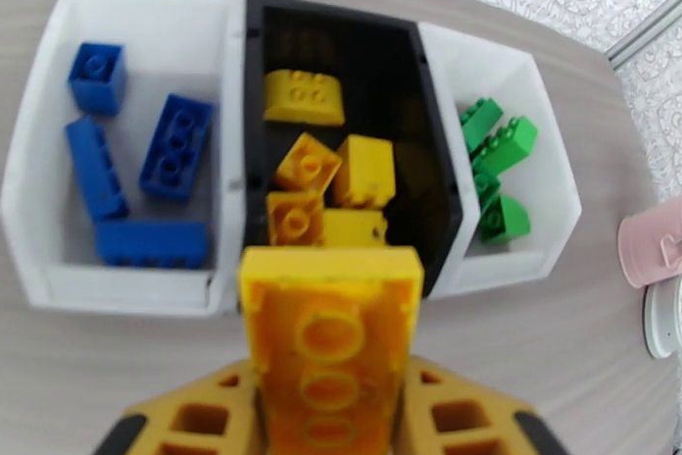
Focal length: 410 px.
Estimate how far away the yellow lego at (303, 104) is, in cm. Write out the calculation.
Physical span ≈ 3.7 cm
Opposite edges: (302, 122), (307, 72)
Apparent span = √((307 − 302)² + (122 − 72)²) = 50 px
Depth = focal length × physical span ÷ apparent span = 410 × 3.7 ÷ 50 = 30.3 cm
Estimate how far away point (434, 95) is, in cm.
24.6
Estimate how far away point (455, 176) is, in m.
0.228
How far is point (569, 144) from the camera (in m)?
0.404
